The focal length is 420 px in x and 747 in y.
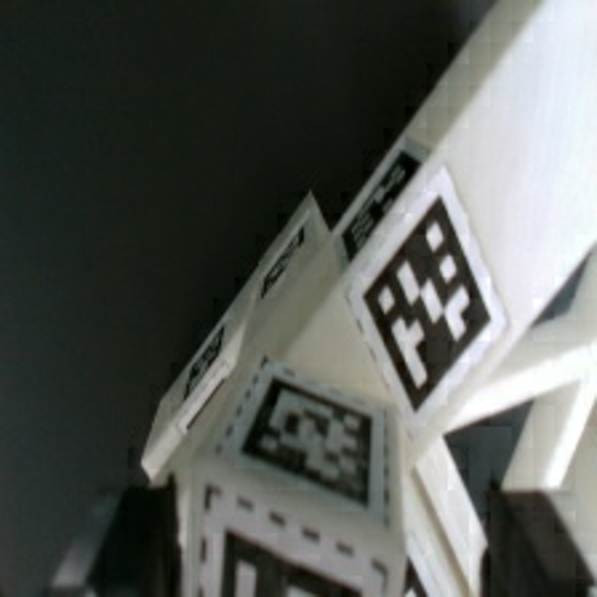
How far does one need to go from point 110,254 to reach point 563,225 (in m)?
0.174

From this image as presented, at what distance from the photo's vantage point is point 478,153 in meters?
0.086

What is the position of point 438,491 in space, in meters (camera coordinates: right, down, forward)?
(0.035, 0.028, 0.108)

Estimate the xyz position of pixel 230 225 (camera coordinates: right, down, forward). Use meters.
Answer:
(-0.032, -0.017, 0.188)

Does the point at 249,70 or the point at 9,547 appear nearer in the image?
the point at 249,70

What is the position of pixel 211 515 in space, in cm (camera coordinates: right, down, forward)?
(-1.3, 1.8, 6.1)

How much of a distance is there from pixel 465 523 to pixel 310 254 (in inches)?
2.38

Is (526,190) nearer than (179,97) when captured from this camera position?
Yes

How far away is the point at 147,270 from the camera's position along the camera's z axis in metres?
0.191

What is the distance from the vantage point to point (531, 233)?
0.290 feet

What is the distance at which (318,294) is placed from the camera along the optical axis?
98 mm

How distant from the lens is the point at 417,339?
0.301ft

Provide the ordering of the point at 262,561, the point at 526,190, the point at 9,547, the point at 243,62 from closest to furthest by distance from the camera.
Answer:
the point at 262,561 → the point at 526,190 → the point at 243,62 → the point at 9,547

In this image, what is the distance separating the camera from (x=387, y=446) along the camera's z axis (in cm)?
7.4

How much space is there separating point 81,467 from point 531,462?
0.195 metres

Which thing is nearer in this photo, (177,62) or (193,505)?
(193,505)

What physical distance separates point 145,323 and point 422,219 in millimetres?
146

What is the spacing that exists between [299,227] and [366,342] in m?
0.075

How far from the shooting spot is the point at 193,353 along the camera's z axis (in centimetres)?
19.7

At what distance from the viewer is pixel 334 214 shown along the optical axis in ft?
0.614

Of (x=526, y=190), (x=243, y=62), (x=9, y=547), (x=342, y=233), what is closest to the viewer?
(x=526, y=190)

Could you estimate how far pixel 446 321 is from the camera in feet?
0.299

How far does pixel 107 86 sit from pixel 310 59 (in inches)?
3.39
